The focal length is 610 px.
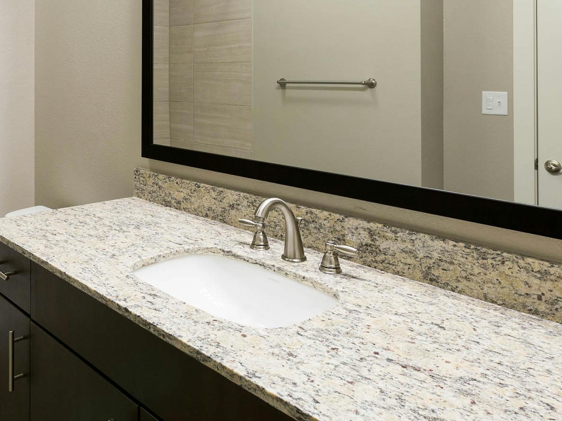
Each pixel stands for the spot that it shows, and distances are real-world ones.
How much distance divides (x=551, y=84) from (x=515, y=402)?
19.9 inches

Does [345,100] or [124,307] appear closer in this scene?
[124,307]

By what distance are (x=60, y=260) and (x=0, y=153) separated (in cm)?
130

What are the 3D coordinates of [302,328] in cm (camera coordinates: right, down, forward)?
(3, 18, 97)

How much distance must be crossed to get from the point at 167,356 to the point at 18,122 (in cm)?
176

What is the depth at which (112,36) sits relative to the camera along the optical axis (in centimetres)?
196

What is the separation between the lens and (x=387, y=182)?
4.18 feet

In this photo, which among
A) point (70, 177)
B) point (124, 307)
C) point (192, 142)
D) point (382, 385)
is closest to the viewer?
point (382, 385)

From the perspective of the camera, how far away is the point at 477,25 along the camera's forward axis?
1112mm

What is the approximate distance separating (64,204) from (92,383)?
129 centimetres

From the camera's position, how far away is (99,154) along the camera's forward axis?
2067 mm

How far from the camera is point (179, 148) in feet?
5.71

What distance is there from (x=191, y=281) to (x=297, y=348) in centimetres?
48

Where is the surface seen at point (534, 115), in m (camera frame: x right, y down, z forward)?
(0.40, -0.15, 1.05)

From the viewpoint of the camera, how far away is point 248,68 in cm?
154

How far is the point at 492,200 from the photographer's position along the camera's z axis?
1.12 metres

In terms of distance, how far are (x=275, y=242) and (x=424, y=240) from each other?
36 centimetres

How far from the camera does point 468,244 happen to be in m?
1.16

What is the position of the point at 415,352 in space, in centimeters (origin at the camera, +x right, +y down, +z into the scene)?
(19, 20, 91)

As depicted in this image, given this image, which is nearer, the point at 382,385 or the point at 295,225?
the point at 382,385

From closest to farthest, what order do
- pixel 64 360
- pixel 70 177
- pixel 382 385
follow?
1. pixel 382 385
2. pixel 64 360
3. pixel 70 177

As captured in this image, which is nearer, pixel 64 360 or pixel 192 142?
pixel 64 360

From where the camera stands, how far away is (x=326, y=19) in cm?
135
